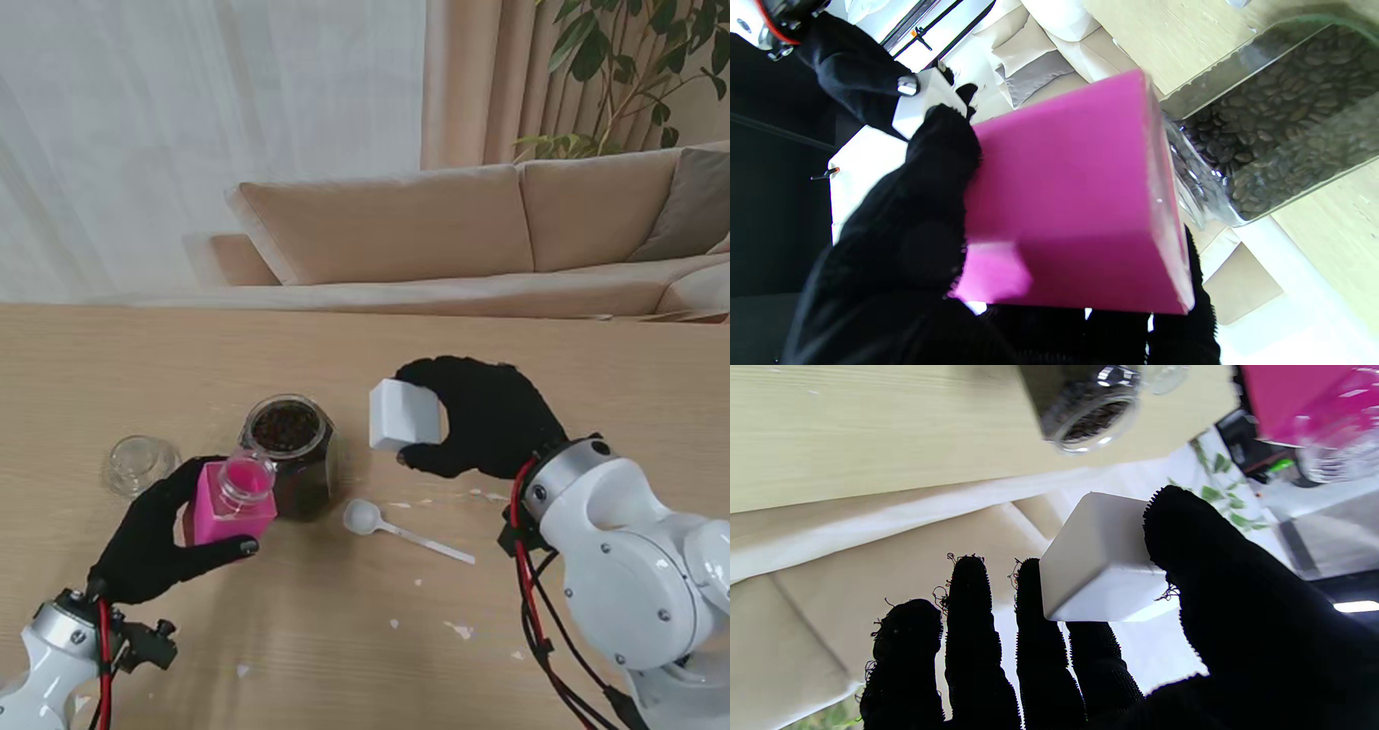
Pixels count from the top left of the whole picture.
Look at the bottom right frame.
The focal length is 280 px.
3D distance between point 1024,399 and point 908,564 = 33.8 centimetres
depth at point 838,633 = 40.9 centimetres
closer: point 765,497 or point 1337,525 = point 765,497
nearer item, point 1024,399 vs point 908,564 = point 1024,399
